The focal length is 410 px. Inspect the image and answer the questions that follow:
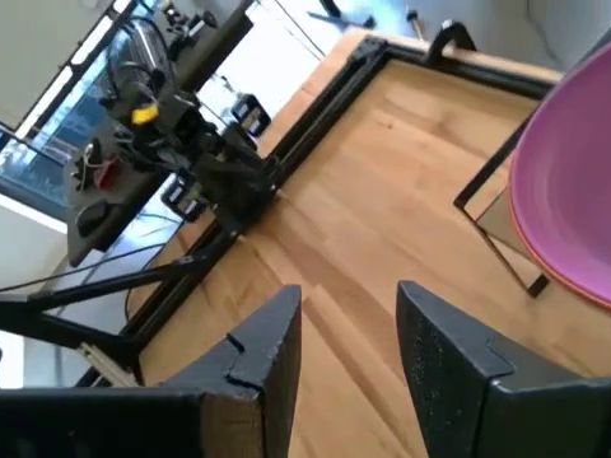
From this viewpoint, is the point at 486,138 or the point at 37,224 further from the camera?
the point at 37,224

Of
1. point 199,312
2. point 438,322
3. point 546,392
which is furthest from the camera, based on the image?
point 199,312

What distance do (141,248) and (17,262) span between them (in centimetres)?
320.0

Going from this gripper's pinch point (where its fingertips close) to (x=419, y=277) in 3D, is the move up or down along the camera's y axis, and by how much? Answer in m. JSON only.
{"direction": "down", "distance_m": 0.041}

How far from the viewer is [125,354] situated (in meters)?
0.776

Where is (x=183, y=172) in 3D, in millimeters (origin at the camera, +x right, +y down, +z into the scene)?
(-155, -72, 529)

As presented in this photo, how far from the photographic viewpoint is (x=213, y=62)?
0.927 metres

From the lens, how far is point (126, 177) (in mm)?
1056

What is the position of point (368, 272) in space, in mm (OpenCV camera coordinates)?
(85, 59, 553)

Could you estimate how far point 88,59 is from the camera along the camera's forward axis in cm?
281.7

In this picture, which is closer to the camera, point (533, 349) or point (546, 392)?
point (546, 392)

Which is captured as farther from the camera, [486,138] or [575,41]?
[575,41]

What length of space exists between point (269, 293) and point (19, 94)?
292.5 centimetres

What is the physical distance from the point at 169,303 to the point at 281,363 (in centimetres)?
76.4

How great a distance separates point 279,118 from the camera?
85.7 cm

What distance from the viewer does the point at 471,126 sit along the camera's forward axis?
558 millimetres

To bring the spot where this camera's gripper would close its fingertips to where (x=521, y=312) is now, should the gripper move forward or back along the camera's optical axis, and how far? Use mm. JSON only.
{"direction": "forward", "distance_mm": 307}

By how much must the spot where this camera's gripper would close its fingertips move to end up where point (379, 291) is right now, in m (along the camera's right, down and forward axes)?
(0.084, 0.062, 0.420)

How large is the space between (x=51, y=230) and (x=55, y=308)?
10.822ft

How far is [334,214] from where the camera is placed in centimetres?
64.3

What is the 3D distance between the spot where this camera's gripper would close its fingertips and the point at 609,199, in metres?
0.229

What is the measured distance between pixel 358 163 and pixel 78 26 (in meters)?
2.838

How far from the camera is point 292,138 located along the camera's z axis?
0.777 meters

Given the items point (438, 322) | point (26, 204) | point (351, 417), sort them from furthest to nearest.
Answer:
point (26, 204) > point (351, 417) > point (438, 322)

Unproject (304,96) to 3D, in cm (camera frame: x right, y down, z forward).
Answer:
(-0.1, -27.0, 83.6)

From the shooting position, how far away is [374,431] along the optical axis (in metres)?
0.450

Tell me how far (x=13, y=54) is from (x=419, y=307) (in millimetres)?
3320
